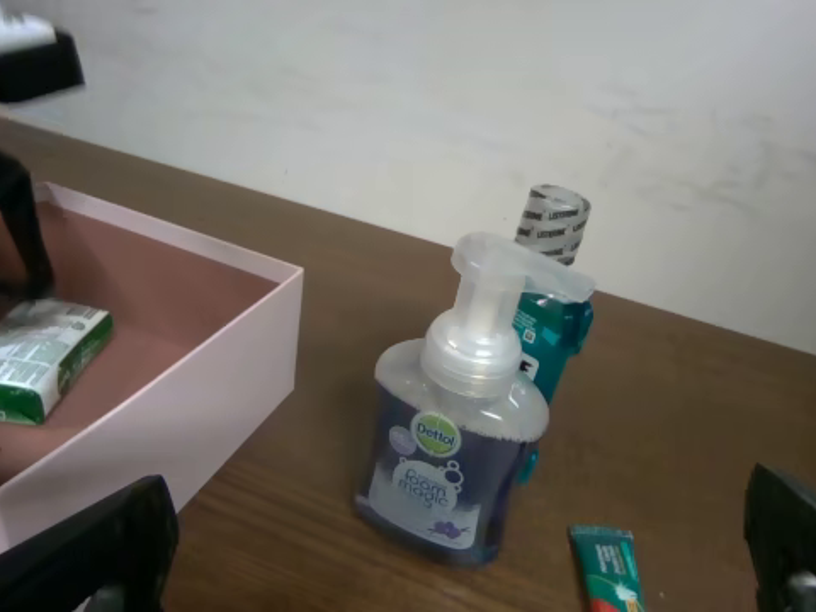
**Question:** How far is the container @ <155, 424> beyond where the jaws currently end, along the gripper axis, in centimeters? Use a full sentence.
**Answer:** To be level with the container @ <155, 424>, the gripper must still advance 11.5 centimeters.

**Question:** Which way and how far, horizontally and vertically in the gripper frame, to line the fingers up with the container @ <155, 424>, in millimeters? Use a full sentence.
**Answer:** In the gripper's own frame, pointing the fingers straight at the container @ <155, 424> calls for a shift of 119 millimeters to the left and 69 millimeters down.

